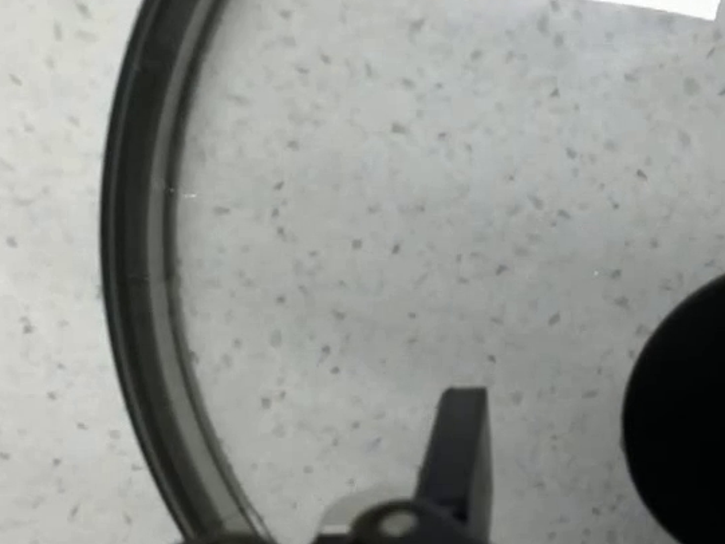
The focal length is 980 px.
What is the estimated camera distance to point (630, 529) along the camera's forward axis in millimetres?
230

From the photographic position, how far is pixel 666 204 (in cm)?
20.7

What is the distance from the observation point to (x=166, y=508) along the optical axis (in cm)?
25.7

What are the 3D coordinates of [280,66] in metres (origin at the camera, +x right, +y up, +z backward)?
(-0.016, 0.044, -0.219)

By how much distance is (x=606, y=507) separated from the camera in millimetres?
230

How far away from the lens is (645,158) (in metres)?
0.206

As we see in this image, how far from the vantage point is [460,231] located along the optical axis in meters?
0.220

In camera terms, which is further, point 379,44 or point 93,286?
point 93,286

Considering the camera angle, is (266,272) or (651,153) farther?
(266,272)

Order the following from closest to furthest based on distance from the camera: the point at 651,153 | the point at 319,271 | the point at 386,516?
1. the point at 386,516
2. the point at 651,153
3. the point at 319,271

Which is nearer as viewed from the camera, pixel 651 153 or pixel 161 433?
pixel 651 153

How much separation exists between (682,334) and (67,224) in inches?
5.87

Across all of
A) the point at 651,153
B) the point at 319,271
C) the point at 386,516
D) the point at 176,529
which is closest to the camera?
the point at 386,516

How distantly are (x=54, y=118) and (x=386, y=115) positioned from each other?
73 mm

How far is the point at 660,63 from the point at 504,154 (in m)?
0.039

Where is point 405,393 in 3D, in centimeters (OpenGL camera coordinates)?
(1.0, -2.9, -23.3)

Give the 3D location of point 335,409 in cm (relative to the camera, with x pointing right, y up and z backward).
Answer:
(-0.6, -3.3, -23.9)

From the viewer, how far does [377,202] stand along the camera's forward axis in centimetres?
22.2

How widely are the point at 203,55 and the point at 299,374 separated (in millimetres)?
74

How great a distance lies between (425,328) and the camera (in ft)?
0.748

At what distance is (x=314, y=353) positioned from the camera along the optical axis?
0.236m
